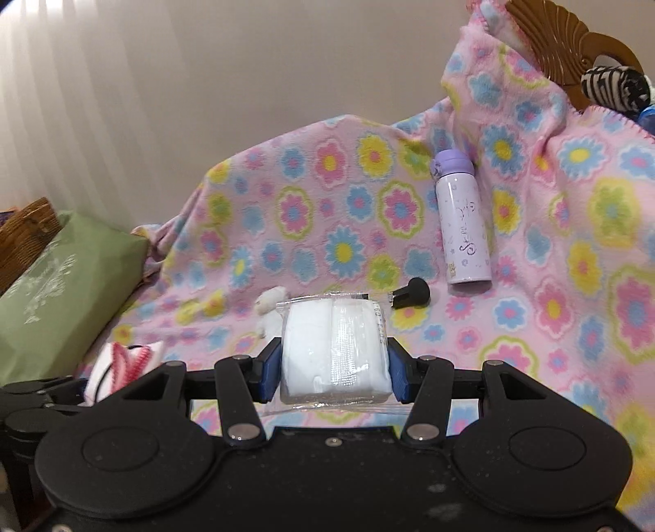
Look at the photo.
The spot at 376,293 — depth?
17.9 inches.
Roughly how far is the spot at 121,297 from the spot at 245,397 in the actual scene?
24.8 inches.
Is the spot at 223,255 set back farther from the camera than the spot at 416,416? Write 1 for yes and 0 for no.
1
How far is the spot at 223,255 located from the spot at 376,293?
11.1 inches.
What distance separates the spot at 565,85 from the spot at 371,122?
13.0 inches.
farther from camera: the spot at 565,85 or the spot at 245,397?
The spot at 565,85.
